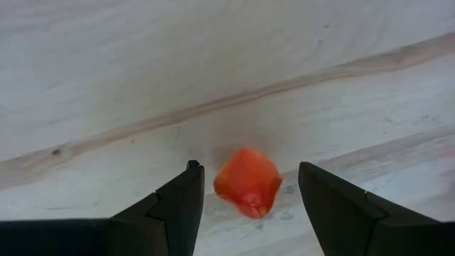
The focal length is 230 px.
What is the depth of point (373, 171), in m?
0.129
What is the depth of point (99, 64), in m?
0.096
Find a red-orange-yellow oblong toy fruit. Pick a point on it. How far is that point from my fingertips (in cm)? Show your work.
Where the fingertips would meet: at (250, 170), depth ≈ 11.0 cm
Red-orange-yellow oblong toy fruit: at (249, 178), depth ≈ 9.9 cm
Forward = object depth - fingertip depth = 9.9 - 11.0 = -1.1 cm
Right of the fingertips ≈ -0.2 cm
Down from the fingertips ≈ 0.2 cm
Straight-line distance = √(forward² + right² + down²) = √((-1.1)² + (-0.2)² + 0.2²) = 1.1 cm
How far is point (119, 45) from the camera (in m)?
0.094
